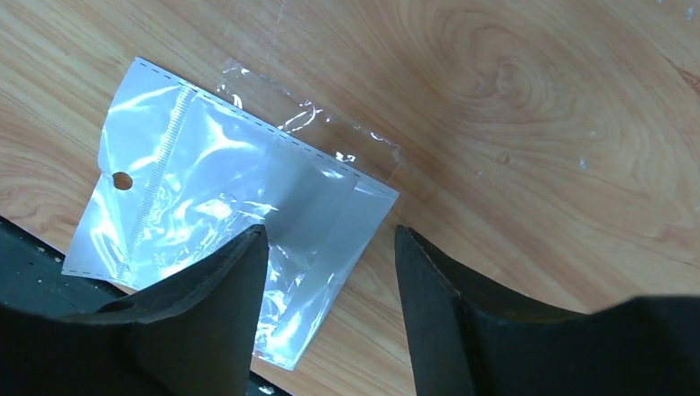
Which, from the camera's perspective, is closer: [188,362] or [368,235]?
[188,362]

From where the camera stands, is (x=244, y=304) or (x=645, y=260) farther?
(x=645, y=260)

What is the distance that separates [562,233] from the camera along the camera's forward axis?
5.82 inches

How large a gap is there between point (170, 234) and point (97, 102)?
0.188 ft

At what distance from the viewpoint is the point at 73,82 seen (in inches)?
5.39

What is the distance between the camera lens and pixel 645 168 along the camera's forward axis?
0.450 feet

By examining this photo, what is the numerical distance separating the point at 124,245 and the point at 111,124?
5.1cm

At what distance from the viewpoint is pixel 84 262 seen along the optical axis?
0.533 ft

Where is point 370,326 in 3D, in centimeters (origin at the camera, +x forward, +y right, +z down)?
(16.8, 0.9, 5.5)

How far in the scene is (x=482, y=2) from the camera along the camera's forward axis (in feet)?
0.398

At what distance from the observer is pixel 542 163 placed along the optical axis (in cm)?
13.9

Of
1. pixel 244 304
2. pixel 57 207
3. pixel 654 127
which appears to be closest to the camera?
pixel 244 304

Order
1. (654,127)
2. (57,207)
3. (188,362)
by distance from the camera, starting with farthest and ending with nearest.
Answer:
(57,207) → (654,127) → (188,362)

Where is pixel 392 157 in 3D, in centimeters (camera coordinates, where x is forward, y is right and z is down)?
(14.1, 1.5, -1.5)

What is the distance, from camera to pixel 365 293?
6.39 inches

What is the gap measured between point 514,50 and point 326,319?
0.413 ft

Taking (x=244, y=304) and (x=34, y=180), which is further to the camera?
(x=34, y=180)

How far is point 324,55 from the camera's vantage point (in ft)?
0.424

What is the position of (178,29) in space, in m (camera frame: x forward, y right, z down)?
(0.129, -0.059, -0.058)

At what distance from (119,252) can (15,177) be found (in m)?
0.052

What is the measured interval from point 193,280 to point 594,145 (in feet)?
0.443

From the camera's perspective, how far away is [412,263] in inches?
4.81
